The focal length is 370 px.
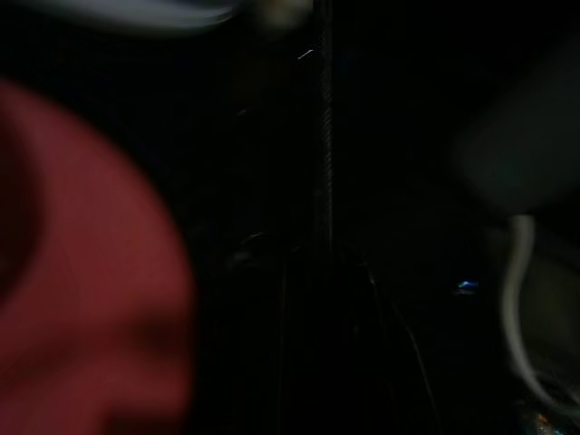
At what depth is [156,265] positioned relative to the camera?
145 millimetres

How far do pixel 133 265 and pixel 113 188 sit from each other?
34 mm

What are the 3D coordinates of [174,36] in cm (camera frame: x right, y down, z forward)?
(-8.1, -12.0, 24.7)

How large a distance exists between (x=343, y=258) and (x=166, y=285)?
82mm

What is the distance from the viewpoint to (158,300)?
139mm

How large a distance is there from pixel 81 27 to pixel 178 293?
17.5cm

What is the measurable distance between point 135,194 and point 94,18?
0.14 meters

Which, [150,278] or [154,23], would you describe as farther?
[154,23]

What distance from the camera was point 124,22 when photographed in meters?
0.23

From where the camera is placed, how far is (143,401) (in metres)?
0.12

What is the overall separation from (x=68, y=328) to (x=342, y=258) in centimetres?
9.8

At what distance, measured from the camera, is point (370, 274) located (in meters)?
0.08

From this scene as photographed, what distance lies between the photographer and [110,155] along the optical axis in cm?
15.7

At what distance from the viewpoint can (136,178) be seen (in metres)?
0.16

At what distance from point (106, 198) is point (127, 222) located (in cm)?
1.3

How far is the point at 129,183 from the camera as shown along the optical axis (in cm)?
15.4

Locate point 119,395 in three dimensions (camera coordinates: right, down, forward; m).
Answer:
(-0.058, 0.059, 0.120)

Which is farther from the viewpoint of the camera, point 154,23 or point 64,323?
point 154,23

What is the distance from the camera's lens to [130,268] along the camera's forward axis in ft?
0.46

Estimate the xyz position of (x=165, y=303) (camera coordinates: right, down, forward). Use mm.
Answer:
(-49, 33, 140)
